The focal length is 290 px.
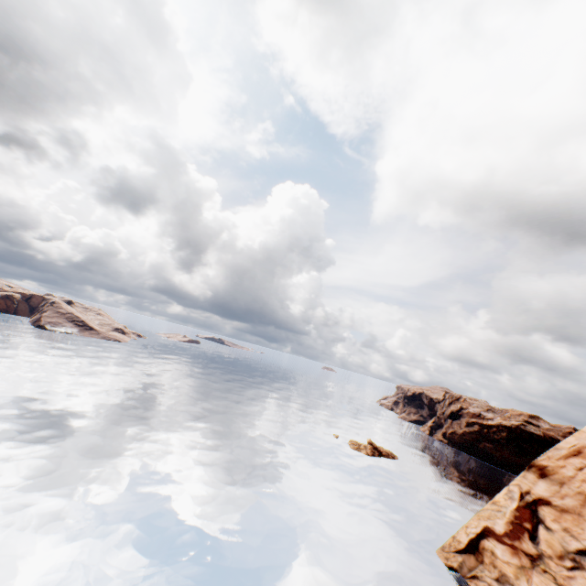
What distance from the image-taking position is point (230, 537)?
25.0m

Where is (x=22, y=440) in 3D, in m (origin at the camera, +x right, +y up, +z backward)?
(-28.79, -15.73, -31.17)

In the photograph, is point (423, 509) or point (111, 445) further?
point (423, 509)

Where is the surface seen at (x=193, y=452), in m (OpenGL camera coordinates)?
(-13.20, -21.23, -38.94)

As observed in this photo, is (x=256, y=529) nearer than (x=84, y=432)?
Yes

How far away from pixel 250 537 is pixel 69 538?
1371cm

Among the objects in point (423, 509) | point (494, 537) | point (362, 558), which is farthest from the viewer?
point (423, 509)

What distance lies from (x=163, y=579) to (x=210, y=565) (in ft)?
11.3

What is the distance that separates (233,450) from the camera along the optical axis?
141 feet

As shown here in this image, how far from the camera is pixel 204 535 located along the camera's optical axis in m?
24.5

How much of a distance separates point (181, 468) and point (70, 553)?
15.0m

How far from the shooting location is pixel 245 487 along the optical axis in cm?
3369

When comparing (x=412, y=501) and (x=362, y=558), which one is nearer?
(x=362, y=558)

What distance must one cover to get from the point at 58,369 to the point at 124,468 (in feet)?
136

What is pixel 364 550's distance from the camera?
28125mm

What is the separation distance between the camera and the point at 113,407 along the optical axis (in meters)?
47.1

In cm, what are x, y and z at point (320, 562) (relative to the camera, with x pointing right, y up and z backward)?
(230, -2296, -2495)

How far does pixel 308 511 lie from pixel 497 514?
2043cm

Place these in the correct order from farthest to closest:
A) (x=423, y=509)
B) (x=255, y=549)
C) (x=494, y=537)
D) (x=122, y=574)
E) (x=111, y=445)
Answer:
(x=423, y=509), (x=111, y=445), (x=494, y=537), (x=255, y=549), (x=122, y=574)

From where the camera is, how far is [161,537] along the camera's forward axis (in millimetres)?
23016

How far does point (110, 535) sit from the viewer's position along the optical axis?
2194 cm

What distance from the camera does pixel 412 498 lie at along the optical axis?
4291 centimetres

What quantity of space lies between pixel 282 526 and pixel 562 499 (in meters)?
30.2
